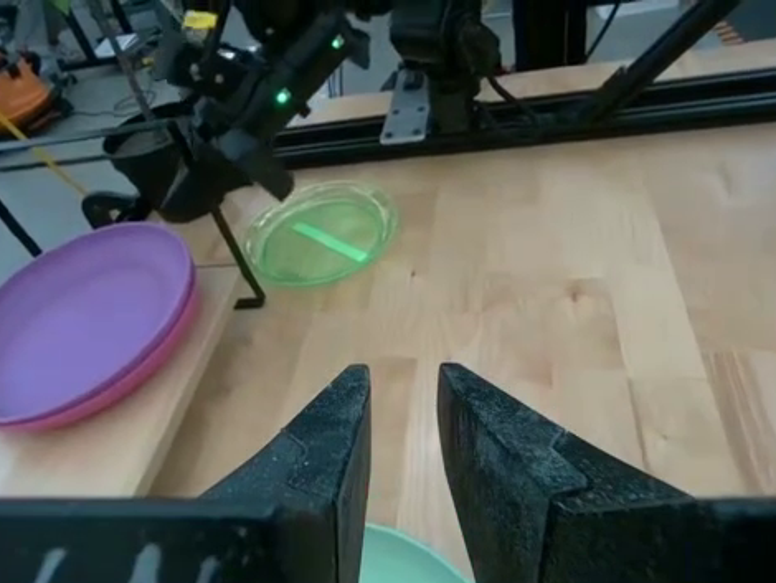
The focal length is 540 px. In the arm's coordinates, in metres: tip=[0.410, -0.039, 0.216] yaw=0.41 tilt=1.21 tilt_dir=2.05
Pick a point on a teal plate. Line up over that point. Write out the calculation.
Teal plate: at (405, 564)
Spot straight below the gripper: below the picture
Error right in the picture ≈ -0.023 m
Error up in the picture ≈ 0.049 m
Picture right, in the arm's axes = (cos(yaw), sin(yaw)) = (cos(0.41), sin(0.41)) = (0.917, 0.399)
Picture up, in the arm's axes = (-sin(yaw), cos(yaw)) = (-0.399, 0.917)
Move = error right × picture right + error up × picture up = -0.023 × (0.917, 0.399) + 0.049 × (-0.399, 0.917) = (-0.041, 0.036) m
Goal = tip + move = (0.410, -0.039) + (-0.041, 0.036) = (0.369, -0.003) m
Length of the move = √((-0.041)² + 0.036²) = 0.055 m
Lined up before the move (within 0.02 m)? 0.055 ≥ 0.02, so no
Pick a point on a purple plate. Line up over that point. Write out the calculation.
Purple plate: at (73, 322)
Spot straight below the gripper: below the picture
Error right in the picture ≈ -0.266 m
Error up in the picture ≈ 0.234 m
Picture right, in the arm's axes = (cos(yaw), sin(yaw)) = (cos(0.41), sin(0.41)) = (0.917, 0.399)
Picture up, in the arm's axes = (-sin(yaw), cos(yaw)) = (-0.399, 0.917)
Move = error right × picture right + error up × picture up = -0.266 × (0.917, 0.399) + 0.234 × (-0.399, 0.917) = (-0.337, 0.108) m
Goal = tip + move = (0.410, -0.039) + (-0.337, 0.108) = (0.073, 0.069) m
Length of the move = √((-0.337)² + 0.108²) = 0.354 m
Lined up before the move (within 0.02 m)? 0.354 ≥ 0.02, so no
